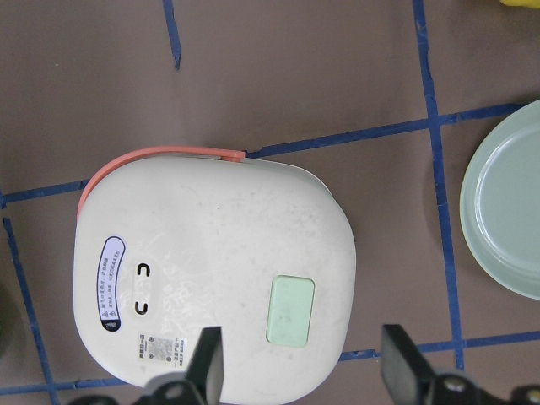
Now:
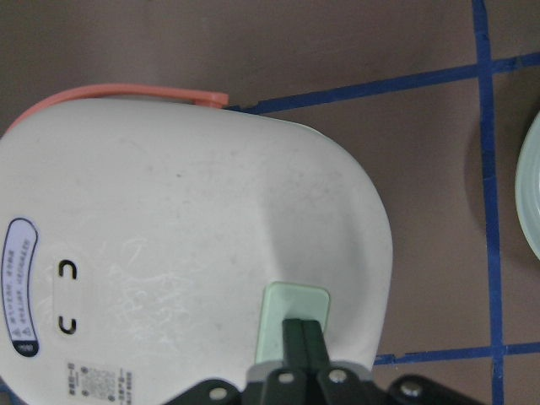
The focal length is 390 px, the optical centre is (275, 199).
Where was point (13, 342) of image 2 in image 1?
[102, 321]
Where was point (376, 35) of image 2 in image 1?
[351, 98]
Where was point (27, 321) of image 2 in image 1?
[113, 306]
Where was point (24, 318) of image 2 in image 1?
[111, 304]
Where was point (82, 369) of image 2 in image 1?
[149, 338]
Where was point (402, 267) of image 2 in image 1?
[377, 276]
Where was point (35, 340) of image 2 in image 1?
[118, 319]
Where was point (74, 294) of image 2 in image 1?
[147, 286]
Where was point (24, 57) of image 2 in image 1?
[77, 114]
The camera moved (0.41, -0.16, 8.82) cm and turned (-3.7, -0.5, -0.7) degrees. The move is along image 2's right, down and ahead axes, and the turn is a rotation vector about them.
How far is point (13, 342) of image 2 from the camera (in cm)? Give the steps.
In image 1: (102, 321)
Lens distortion: small
With the camera's turn undone = (102, 321) rotated by (3.7, 0.5, 0.7) degrees = (108, 291)
Disparity in x = 108 - 13 = 95 px
Pixels from centre = 108 - 275 = -167 px
Depth = (focal length * move right - pixels from centre * move ahead) / disparity = (390 * 0.41 - (-167) * 8.82) / 95 = (159.9 - (-1472.94)) / 95 = 1632.84 / 95 = 17.2 cm
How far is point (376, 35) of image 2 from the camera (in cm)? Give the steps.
In image 1: (351, 98)
Lens distortion: small
With the camera's turn undone = (351, 98) rotated by (3.7, 0.5, 0.7) degrees = (357, 71)
Disparity in y = 71 - 35 = 36 px
Pixels from centre = 71 - 199 = -128 px
Depth = (focal length * move down - pixels from centre * move ahead) / disparity = (390 * (-0.16) - (-128) * 8.82) / 36 = (-62.4 - (-1128.96)) / 36 = 1066.56 / 36 = 29.6 cm
